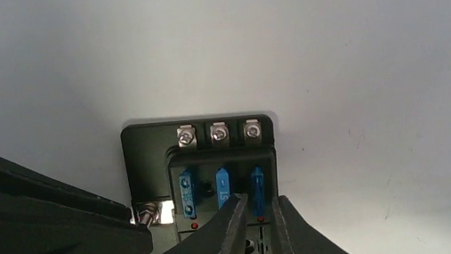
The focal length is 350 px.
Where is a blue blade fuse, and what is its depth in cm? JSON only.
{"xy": [257, 177], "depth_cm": 15.6}
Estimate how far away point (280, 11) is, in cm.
15.6
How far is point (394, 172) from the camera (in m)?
0.184
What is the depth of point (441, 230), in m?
0.197
